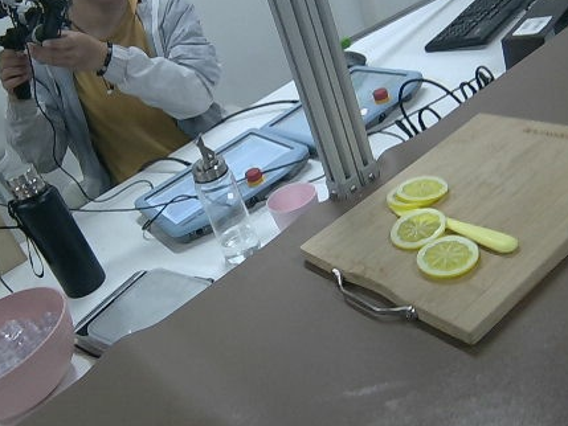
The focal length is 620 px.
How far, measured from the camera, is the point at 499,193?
0.663 m

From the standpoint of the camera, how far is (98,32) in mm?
1452

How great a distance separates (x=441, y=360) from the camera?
52.5cm

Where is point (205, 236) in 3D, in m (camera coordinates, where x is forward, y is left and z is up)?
(1.040, 0.132, -0.039)

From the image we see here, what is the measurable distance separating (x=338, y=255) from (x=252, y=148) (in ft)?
1.891

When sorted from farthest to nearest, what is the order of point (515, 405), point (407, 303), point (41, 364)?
point (41, 364), point (407, 303), point (515, 405)

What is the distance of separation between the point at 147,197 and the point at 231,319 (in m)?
0.573

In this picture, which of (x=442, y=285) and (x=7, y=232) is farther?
(x=7, y=232)

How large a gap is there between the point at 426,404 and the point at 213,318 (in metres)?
0.261

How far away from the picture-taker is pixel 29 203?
92.6 cm

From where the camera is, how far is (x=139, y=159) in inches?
61.79

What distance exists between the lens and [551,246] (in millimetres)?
571

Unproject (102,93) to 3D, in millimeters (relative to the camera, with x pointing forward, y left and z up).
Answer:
(1494, 447, 295)

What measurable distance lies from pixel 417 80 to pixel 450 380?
32.10 inches

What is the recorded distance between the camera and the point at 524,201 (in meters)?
0.639

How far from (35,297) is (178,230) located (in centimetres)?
25.5

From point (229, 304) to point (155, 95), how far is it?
0.784 metres

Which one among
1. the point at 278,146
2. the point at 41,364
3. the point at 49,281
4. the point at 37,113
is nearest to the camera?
the point at 41,364

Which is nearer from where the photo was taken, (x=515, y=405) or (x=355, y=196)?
(x=515, y=405)

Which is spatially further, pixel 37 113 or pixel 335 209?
pixel 37 113

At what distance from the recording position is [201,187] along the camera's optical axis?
0.868m

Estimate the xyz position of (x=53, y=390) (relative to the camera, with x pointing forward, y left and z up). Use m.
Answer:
(0.798, 0.296, -0.228)

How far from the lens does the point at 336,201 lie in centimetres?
77.9
